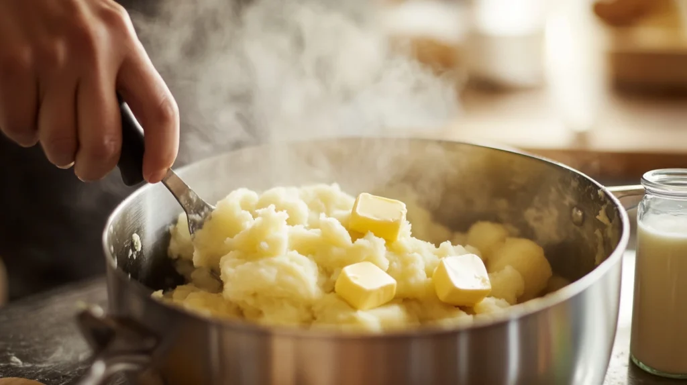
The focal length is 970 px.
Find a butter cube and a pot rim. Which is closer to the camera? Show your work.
Butter cube: pixel (365, 286), depth ≈ 52.6 cm
Pot rim: pixel (402, 333), depth ≈ 44.1 cm
Depths: 44.1 < 52.6
Closer to the camera: pot rim
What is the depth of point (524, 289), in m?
0.62
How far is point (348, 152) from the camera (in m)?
0.70
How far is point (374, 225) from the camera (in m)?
0.59
